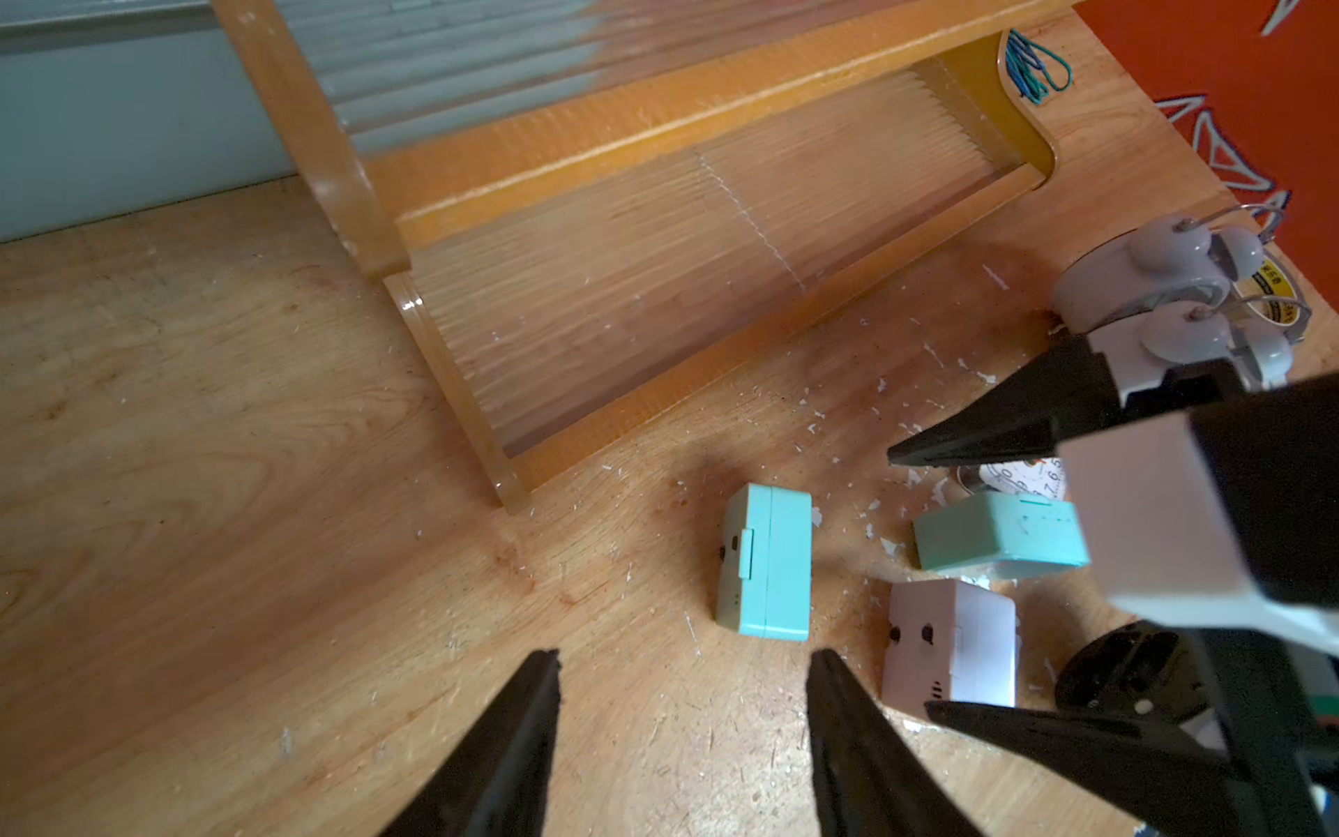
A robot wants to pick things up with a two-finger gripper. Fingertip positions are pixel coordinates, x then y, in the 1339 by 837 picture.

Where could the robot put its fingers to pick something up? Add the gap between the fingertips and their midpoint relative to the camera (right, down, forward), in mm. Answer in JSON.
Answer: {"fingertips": [[1037, 642], [1121, 778]], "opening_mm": 50, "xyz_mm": [152, 107, 177]}

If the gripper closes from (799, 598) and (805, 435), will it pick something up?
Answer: No

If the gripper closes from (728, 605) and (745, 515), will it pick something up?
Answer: No

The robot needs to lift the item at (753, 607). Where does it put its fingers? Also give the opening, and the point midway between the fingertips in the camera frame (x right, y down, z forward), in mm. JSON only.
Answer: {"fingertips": [[686, 544], [814, 575]], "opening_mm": 72, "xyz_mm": [39, 75, 243]}

